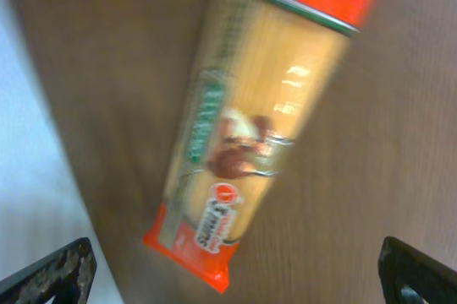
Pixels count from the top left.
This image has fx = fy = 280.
**Fingertips to the wrapper located at 276,41, what's the distance? (Unit: cm)**
Something like 11.8 cm.

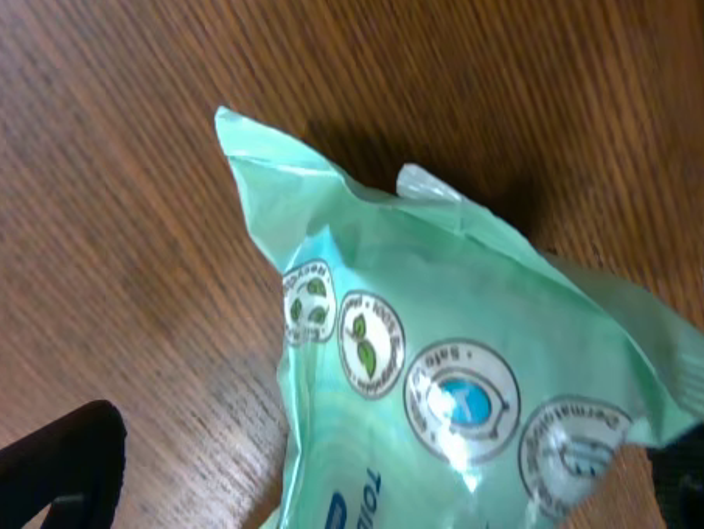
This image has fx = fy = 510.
**Fingertips to the mint green packet located at 485,363, what's the distance? (Unit: cm)**
Something like 4.0 cm.

